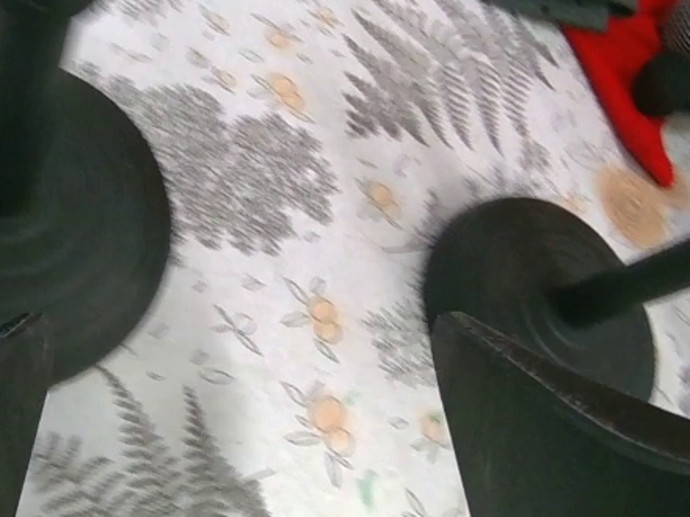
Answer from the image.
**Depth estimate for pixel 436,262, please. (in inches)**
about 10.8 inches

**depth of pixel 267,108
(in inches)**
about 10.5 inches

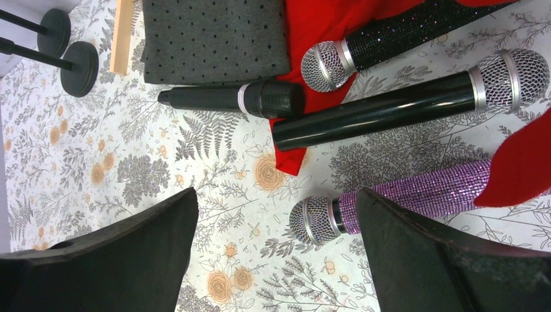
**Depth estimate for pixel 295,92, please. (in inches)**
about 11.9 inches

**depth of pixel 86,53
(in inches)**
about 20.9 inches

